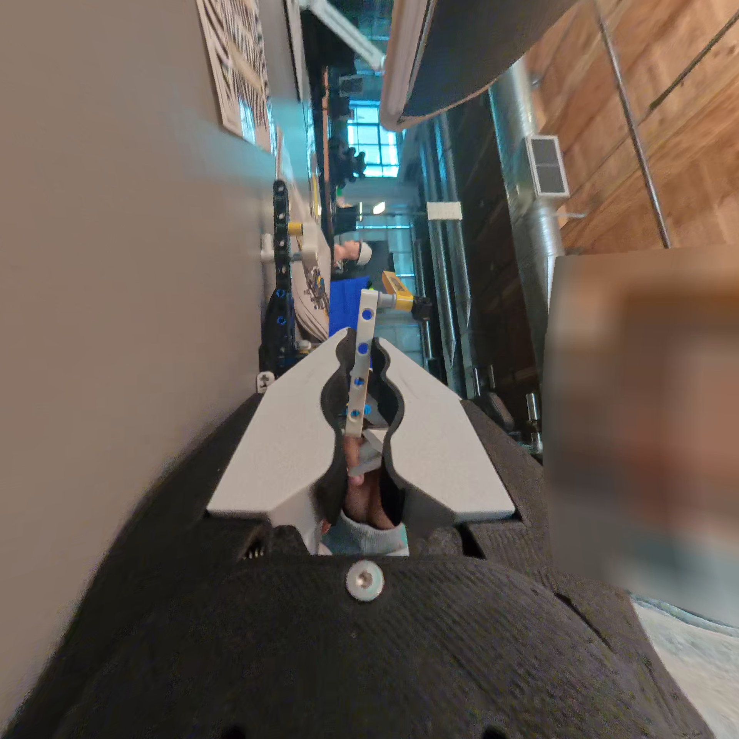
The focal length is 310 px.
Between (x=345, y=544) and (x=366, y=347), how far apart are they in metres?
0.25

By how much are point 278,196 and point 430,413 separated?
0.548ft

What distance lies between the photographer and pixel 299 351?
190 millimetres

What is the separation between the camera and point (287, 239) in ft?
0.60

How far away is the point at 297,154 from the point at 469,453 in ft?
1.45

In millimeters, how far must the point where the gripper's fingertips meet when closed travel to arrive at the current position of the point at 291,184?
246

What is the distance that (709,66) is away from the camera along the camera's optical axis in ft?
7.41

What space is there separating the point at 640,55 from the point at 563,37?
141.2 centimetres

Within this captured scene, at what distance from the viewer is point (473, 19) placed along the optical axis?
373mm

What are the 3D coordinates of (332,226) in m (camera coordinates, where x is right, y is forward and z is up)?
(-0.312, 2.604, 1.204)

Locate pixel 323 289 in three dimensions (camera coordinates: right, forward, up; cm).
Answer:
(-5.7, 37.9, 9.8)

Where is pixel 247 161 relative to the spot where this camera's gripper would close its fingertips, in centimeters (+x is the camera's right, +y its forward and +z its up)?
(-6.5, 1.2, 9.6)

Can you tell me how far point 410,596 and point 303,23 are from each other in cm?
442.2

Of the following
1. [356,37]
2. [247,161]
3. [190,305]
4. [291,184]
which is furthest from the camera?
[356,37]

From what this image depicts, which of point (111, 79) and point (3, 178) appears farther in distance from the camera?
point (111, 79)

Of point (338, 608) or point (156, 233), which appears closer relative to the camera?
point (338, 608)

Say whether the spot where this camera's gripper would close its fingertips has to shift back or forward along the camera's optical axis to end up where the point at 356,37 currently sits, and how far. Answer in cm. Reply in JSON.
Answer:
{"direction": "forward", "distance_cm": 26.7}

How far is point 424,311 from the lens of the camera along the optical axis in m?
0.14

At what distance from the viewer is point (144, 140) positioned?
0.08m

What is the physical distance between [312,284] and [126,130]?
0.938 feet

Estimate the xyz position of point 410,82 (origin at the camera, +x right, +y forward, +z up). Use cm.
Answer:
(5.4, 41.4, 38.4)

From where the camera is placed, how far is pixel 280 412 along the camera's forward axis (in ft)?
0.30

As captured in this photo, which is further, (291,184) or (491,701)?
(291,184)

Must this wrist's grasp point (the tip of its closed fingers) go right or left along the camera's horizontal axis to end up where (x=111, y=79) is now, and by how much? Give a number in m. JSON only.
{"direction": "left", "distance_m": 0.055}

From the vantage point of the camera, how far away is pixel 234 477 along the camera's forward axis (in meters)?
0.07

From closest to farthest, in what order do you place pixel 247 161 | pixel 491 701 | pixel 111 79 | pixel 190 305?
1. pixel 491 701
2. pixel 111 79
3. pixel 190 305
4. pixel 247 161

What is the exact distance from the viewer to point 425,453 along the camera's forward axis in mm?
78
